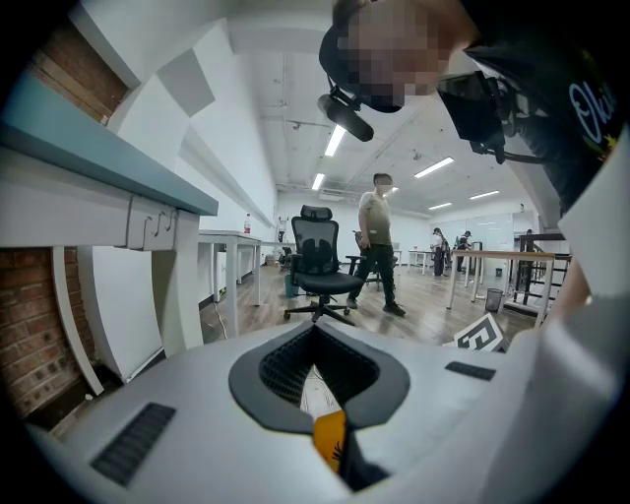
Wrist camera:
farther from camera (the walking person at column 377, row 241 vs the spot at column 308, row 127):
spot at column 308, row 127
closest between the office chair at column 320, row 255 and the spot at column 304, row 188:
office chair at column 320, row 255
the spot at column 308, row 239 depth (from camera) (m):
1.49
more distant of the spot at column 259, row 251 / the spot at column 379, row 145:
spot at column 379, row 145
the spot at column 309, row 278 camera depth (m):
1.18
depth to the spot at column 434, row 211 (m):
5.22
